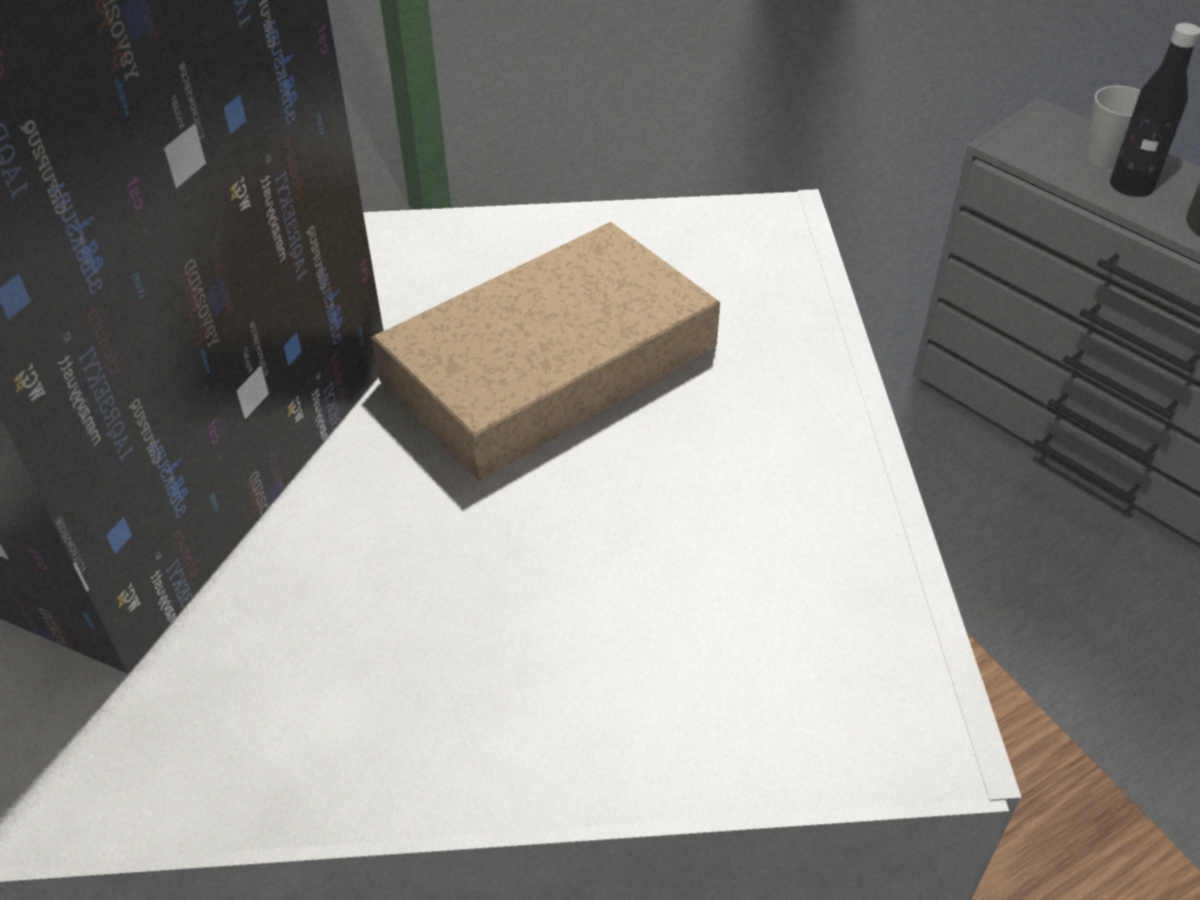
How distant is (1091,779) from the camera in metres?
0.744

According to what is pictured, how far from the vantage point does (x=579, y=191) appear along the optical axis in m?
2.504

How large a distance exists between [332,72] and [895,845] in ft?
0.928

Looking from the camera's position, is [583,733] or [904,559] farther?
[904,559]

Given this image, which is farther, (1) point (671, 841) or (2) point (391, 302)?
(2) point (391, 302)

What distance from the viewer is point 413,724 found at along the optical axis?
0.364m

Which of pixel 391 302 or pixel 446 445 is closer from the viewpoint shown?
pixel 446 445

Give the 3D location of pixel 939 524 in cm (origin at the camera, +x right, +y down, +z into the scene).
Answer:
(51.6, 11.3, 189.4)

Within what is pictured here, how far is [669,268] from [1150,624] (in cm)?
152.7

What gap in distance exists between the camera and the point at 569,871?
351mm

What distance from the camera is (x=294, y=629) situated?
1.271 ft

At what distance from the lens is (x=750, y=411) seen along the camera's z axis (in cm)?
45.3

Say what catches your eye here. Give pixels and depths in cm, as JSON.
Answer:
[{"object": "box", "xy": [545, 346], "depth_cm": 44.3}]

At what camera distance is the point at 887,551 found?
40.8cm

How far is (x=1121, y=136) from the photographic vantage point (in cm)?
171.2

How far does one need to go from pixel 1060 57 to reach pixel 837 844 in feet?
9.457

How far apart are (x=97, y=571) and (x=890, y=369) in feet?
6.251

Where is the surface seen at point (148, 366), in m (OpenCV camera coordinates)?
(-0.124, -0.023, 0.342)
